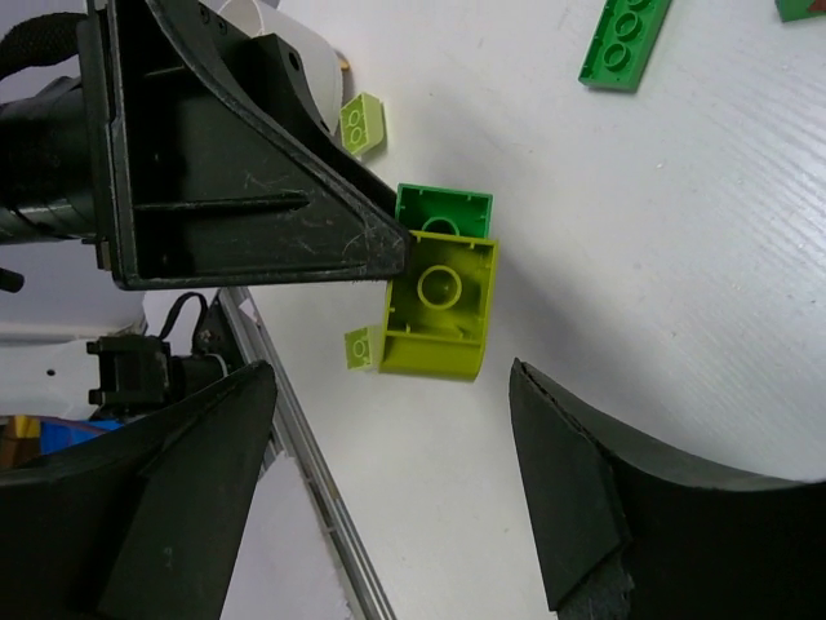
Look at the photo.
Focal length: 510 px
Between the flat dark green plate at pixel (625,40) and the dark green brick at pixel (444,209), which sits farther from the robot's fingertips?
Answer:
The flat dark green plate
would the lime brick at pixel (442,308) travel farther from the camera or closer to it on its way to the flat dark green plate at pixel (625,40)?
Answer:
Farther
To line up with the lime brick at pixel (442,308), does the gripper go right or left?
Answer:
Right
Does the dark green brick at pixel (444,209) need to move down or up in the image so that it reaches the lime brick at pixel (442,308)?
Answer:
Down
